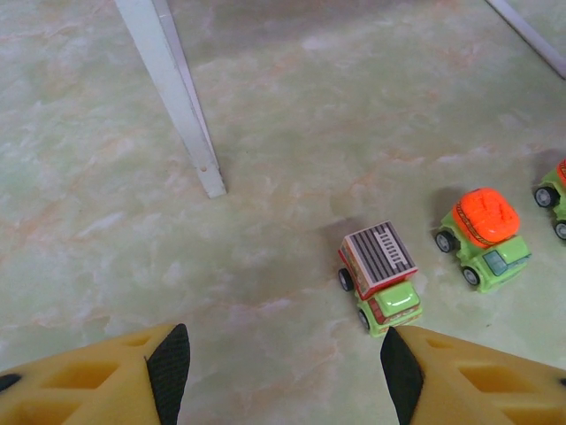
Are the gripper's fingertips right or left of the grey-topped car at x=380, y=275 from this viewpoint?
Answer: Left
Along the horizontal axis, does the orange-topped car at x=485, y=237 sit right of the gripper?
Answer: Yes
